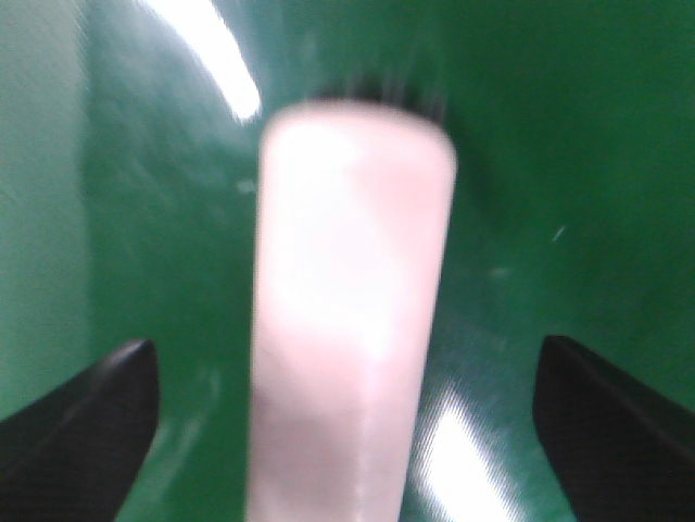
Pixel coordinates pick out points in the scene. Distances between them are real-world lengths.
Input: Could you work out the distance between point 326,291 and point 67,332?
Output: Approx. 11.9 centimetres
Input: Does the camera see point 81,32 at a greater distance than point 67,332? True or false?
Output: False
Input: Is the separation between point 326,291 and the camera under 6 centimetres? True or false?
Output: False
